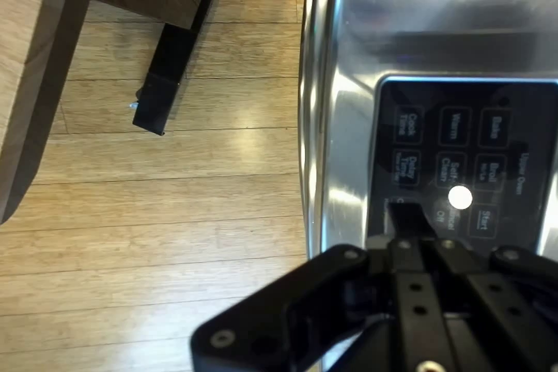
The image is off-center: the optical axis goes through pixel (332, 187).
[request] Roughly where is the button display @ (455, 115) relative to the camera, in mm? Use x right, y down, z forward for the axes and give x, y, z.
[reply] [62, -37, 192]
